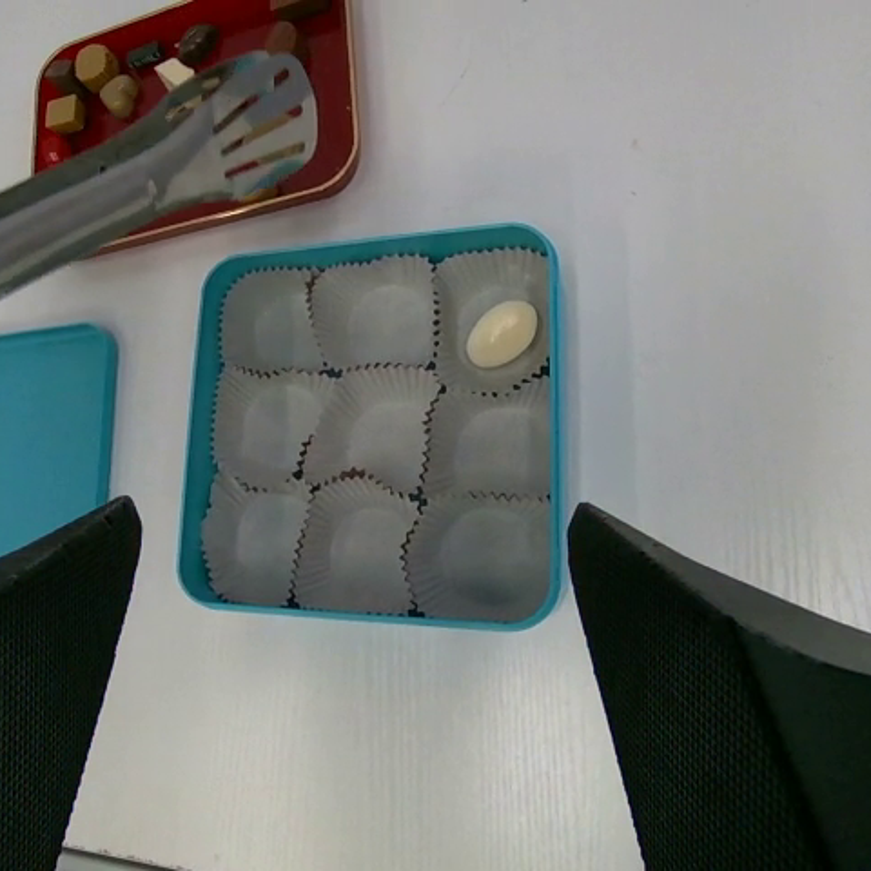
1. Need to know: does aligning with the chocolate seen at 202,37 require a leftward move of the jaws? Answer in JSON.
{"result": true}
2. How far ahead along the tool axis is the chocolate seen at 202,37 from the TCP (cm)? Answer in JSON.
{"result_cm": 42.1}
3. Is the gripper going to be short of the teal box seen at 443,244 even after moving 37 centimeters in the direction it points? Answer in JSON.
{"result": false}
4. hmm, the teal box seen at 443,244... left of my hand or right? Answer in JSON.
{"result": "right"}
